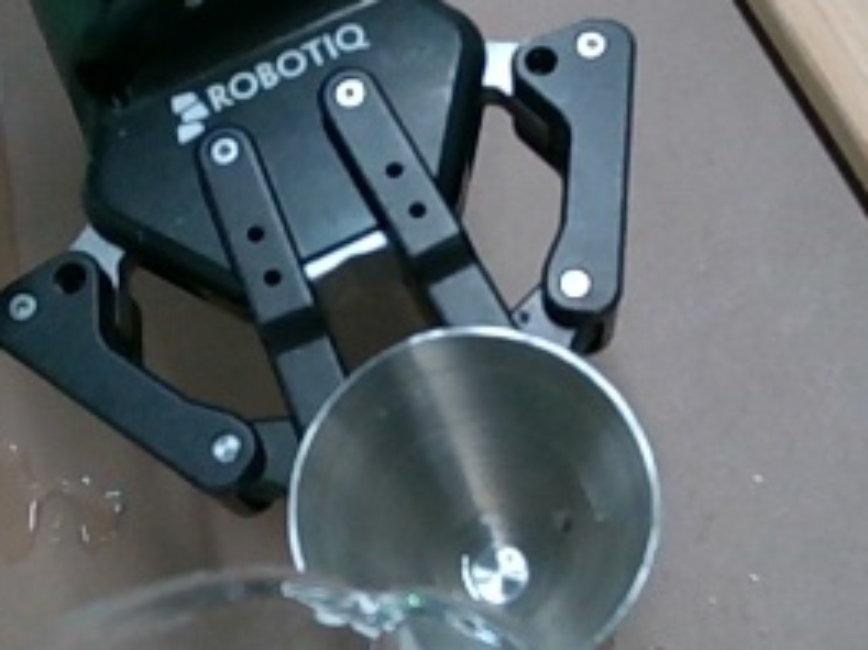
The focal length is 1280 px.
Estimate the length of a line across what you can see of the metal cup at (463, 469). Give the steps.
Real span ≈ 4.5 cm
Opposite edges: (319, 415), (656, 542)
Span in pixels = sqrt((656 - 319)^2 + (542 - 415)^2) = 360 px
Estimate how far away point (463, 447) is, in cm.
17.9
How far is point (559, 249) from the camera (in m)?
0.219
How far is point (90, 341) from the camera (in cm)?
22.1
